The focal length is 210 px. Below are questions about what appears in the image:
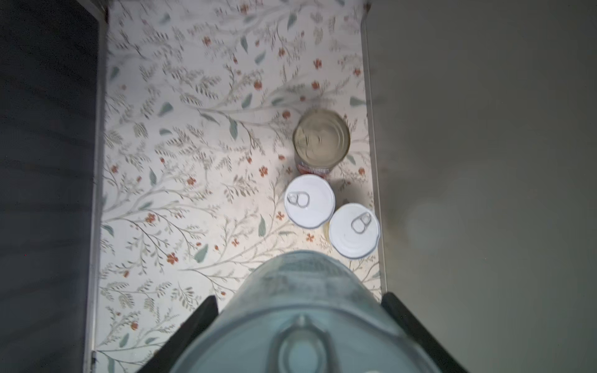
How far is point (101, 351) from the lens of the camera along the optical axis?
345 millimetres

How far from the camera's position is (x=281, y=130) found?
37.9 cm

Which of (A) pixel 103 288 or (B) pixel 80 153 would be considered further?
(B) pixel 80 153

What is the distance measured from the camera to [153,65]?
1.278 ft

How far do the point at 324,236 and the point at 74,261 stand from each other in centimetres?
44.6

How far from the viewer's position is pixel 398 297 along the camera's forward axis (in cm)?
30.6

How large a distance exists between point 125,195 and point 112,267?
0.379ft

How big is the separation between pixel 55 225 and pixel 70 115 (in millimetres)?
184

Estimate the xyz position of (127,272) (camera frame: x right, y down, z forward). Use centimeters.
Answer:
(-29.2, 13.6, 35.6)

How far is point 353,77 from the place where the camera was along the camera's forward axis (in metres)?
0.388

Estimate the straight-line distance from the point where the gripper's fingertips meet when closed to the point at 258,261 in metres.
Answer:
0.280

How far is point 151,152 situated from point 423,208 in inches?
17.21

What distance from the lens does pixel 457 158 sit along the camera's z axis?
0.188 meters

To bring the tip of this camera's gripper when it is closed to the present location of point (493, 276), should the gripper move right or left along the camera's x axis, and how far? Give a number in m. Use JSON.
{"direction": "right", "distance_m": 0.153}

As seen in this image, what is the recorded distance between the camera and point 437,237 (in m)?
0.223

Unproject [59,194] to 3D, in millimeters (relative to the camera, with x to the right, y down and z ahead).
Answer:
(-406, 11, 354)

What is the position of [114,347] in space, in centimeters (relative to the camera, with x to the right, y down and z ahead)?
(-30.5, 24.8, 34.5)

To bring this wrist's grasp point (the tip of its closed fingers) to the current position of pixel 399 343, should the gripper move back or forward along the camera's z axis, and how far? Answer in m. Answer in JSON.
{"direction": "back", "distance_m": 0.034}

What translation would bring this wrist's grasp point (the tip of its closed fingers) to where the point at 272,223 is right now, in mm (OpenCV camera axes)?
(-44, 9, 269)

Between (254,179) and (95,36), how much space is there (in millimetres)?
428

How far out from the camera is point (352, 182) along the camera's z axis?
37.0cm

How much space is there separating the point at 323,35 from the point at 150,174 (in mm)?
396

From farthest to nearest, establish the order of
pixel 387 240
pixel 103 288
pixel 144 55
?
pixel 144 55, pixel 103 288, pixel 387 240

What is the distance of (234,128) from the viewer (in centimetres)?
37.9

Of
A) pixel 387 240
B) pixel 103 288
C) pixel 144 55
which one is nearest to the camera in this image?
pixel 387 240

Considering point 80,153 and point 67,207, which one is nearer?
point 67,207

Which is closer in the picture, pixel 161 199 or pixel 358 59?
pixel 161 199
